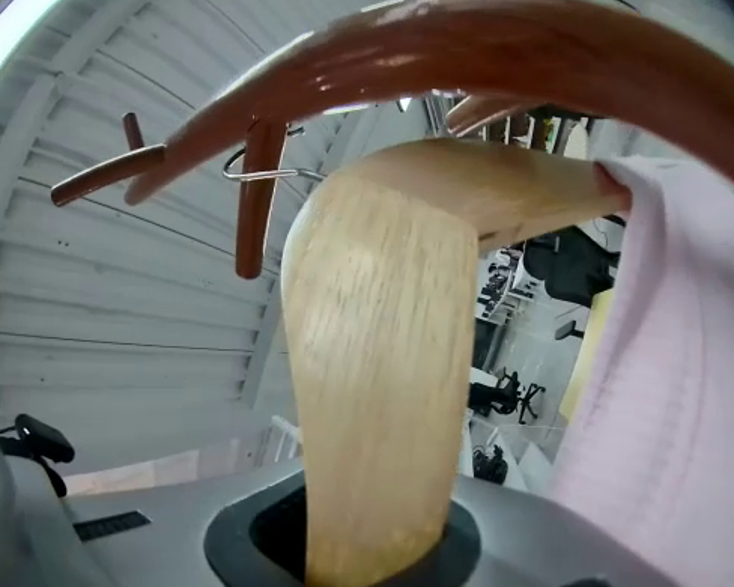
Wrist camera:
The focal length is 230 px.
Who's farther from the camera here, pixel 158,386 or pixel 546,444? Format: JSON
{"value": "pixel 546,444"}
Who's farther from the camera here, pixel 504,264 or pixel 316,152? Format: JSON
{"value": "pixel 504,264"}
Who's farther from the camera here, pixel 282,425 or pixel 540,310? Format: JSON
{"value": "pixel 540,310"}
